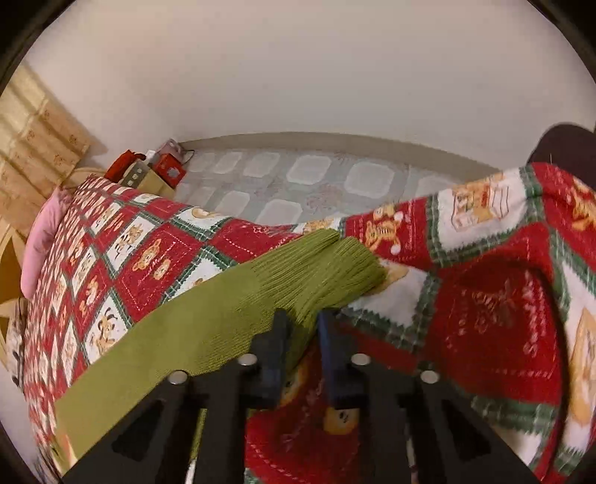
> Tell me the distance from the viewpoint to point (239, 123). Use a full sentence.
The camera is separated from point (239, 123) by 110.0 cm.
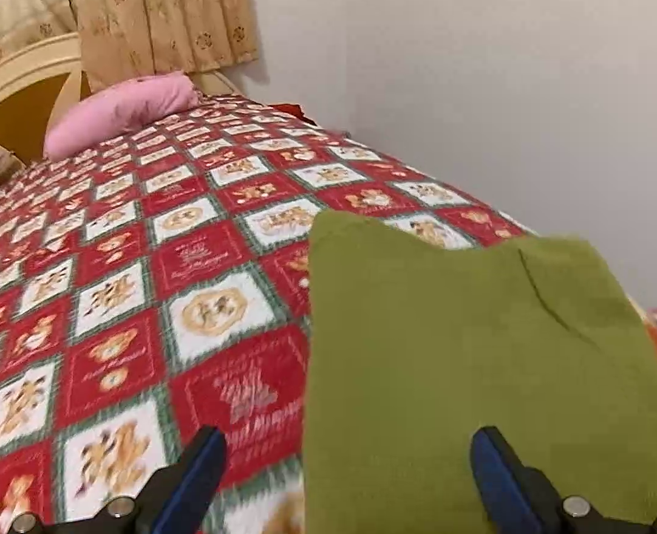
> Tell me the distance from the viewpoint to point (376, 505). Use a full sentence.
The camera is separated from point (376, 505) by 11.1 cm.
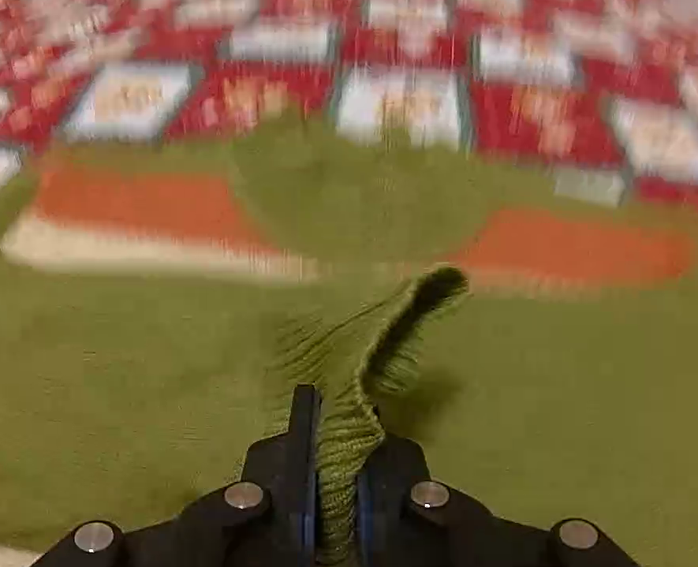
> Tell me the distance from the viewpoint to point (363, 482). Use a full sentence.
The camera is separated from point (363, 482) by 8.8 cm.
